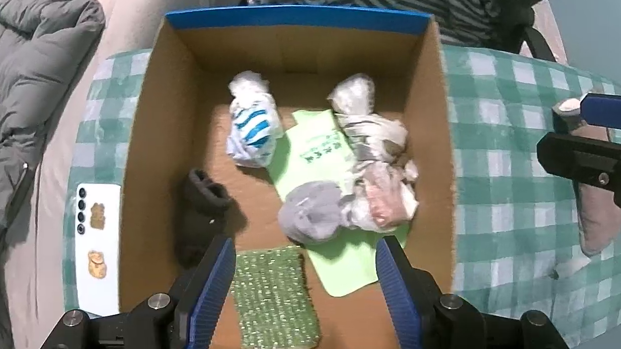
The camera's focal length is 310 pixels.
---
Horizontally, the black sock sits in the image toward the left.
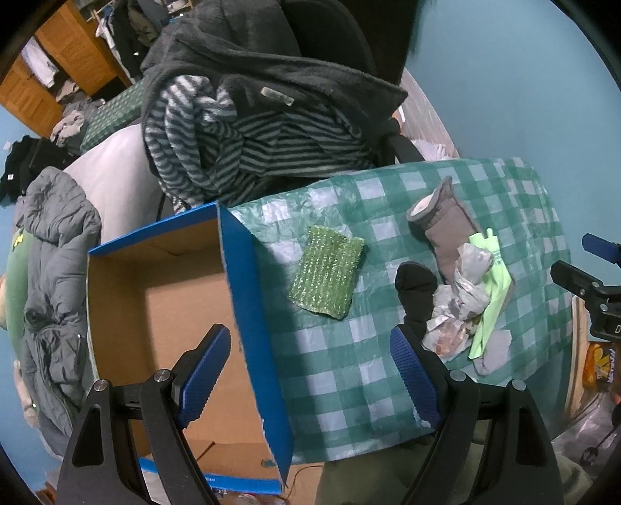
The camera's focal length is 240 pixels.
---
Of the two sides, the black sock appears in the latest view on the right.
